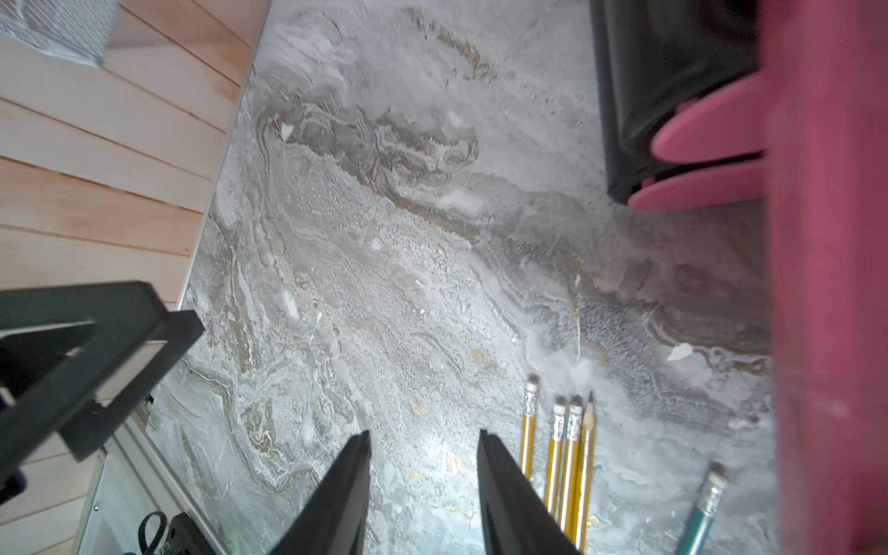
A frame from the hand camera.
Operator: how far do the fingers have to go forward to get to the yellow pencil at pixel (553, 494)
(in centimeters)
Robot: About 5.1 cm
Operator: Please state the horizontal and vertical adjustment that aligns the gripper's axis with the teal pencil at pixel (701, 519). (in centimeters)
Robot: Right: 14.1 cm / down: 8.8 cm
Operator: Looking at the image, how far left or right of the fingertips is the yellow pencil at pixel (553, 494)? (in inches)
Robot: Right: 3.0 in
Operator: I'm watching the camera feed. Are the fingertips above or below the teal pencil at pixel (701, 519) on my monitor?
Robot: Above
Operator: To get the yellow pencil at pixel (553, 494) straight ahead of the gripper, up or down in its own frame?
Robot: Down
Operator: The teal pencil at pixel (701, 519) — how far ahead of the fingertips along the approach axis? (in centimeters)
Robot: About 2.9 cm
